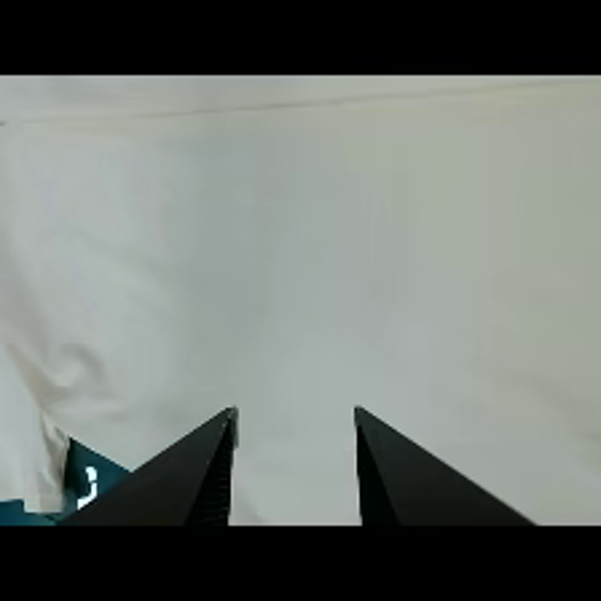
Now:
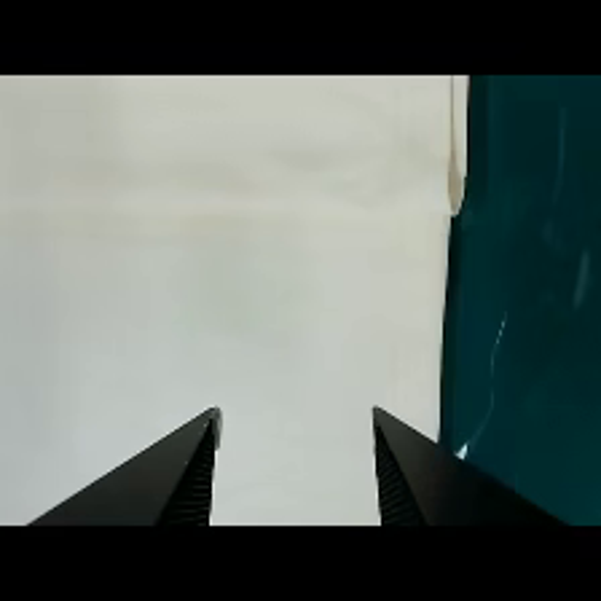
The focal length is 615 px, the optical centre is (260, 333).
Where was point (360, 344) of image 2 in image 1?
[567, 315]
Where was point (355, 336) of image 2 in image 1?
[563, 305]
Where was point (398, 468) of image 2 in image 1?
on the gripper
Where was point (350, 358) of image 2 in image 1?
[552, 327]
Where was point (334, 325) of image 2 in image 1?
[540, 291]
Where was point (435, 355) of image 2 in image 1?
out of view
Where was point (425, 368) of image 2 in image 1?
out of view
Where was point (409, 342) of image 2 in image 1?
out of view
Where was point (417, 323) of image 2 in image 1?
out of view
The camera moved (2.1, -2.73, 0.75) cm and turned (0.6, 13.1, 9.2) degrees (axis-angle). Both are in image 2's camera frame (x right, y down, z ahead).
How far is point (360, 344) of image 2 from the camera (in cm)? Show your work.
Same point in image 1: (567, 315)
Lens distortion: small
Without the rotation = (567, 315) rotated by (-0.6, -13.1, -9.2) degrees = (402, 288)
Parallax in y = 288 - 344 = -56 px
Pixels from centre = 288 - 333 = -45 px
Depth = (focal length * move down - pixels from centre * move ahead) / parallax = (615 * (-2.73) - (-45) * 0.75) / (-56) = (-1678.95 - (-33.75)) / (-56) = -1645.2 / (-56) = 29.4 cm
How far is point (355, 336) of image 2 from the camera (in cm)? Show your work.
Same point in image 1: (563, 305)
Lens distortion: small
Without the rotation = (563, 305) rotated by (-0.6, -13.1, -9.2) degrees = (397, 280)
Parallax in y = 280 - 336 = -56 px
Pixels from centre = 280 - 333 = -53 px
Depth = (focal length * move down - pixels from centre * move ahead) / parallax = (615 * (-2.73) - (-53) * 0.75) / (-56) = (-1678.95 - (-39.75)) / (-56) = -1639.2 / (-56) = 29.3 cm
